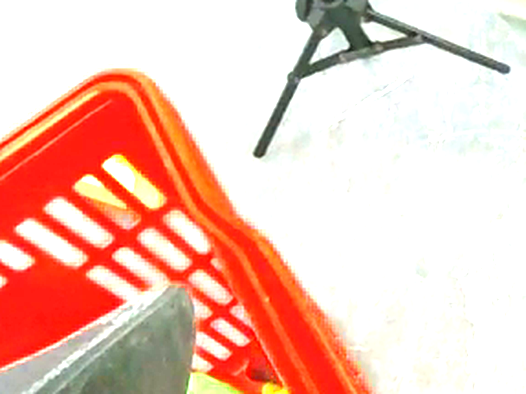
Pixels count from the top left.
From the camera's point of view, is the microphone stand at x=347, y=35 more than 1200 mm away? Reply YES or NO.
NO

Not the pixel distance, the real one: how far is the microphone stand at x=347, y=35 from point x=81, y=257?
The distance of the microphone stand at x=347, y=35 from point x=81, y=257 is about 248 mm.

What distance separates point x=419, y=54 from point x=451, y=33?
The segment joining point x=419, y=54 and point x=451, y=33 has a length of 28 mm.

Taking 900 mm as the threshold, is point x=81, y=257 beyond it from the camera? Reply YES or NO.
NO

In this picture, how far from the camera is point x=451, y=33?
The depth of point x=451, y=33 is 553 mm.

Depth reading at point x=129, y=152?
The estimated depth of point x=129, y=152 from the camera is 353 mm.

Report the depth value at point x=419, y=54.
Point x=419, y=54 lies at roughly 559 mm from the camera.

